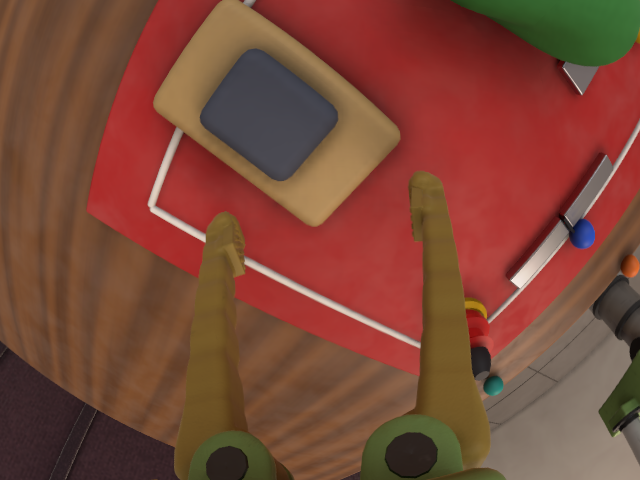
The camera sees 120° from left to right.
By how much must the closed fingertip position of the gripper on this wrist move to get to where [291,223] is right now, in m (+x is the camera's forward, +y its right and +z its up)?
(0.035, -0.021, -0.006)

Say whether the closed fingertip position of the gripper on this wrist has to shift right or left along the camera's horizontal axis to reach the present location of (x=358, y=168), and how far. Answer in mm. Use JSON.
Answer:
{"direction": "right", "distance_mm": 19}

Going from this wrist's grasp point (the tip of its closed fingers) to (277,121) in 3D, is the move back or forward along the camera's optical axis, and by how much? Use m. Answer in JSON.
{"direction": "back", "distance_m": 0.035}

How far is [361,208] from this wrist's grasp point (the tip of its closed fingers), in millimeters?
40

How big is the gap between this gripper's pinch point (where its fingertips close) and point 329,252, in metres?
0.05

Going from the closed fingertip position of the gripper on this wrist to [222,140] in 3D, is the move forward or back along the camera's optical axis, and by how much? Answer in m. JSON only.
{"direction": "back", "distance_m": 0.027}

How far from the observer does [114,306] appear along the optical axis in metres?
0.26

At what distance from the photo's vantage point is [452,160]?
185 mm

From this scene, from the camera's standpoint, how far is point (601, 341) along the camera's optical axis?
1.50 m

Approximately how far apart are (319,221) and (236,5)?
13.3 centimetres

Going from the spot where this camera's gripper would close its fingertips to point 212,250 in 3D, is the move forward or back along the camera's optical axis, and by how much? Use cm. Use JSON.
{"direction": "back", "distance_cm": 3.3}

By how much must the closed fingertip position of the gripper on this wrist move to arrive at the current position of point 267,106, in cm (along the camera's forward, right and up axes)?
(-3.8, -2.7, 4.6)

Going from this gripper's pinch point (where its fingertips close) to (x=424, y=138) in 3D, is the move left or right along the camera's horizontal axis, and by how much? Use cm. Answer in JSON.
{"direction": "right", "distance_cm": 6.4}

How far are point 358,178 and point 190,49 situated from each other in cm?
11.9

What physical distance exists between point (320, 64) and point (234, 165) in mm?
73

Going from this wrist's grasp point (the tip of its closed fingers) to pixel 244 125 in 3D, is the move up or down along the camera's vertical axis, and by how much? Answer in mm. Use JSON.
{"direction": "up", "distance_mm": 38}

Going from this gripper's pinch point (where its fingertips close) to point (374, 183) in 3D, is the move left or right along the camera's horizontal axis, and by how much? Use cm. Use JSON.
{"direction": "right", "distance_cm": 3.3}

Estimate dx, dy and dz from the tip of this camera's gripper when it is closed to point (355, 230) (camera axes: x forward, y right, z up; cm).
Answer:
(3.8, 2.3, -1.0)

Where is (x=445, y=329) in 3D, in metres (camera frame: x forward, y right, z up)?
(0.069, 0.031, -0.022)

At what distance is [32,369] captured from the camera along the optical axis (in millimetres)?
704
